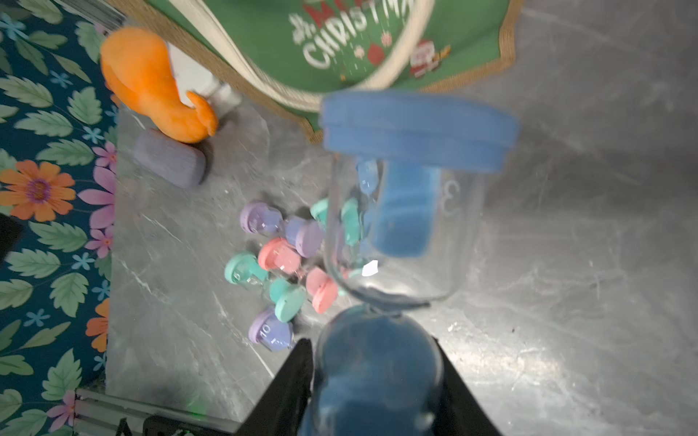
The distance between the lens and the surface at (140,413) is 15.9 inches.
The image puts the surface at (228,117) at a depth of 15.2 inches.
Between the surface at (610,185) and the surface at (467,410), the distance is 10.2 inches.
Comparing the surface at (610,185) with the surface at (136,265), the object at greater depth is the surface at (136,265).
